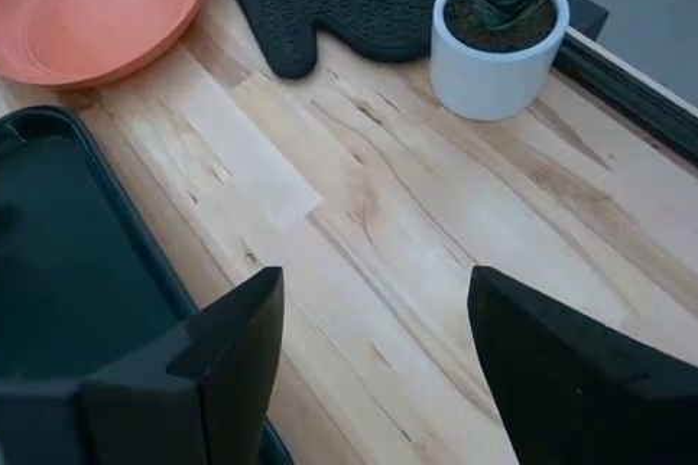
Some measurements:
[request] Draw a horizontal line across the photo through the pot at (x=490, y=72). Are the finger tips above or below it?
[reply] The finger tips appear below the pot at (x=490, y=72) in the photo.
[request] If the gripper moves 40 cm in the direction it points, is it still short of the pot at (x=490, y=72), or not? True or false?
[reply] false
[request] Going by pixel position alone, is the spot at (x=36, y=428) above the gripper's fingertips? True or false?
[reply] False.
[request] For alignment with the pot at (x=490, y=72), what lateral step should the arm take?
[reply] 105 mm right, approximately.
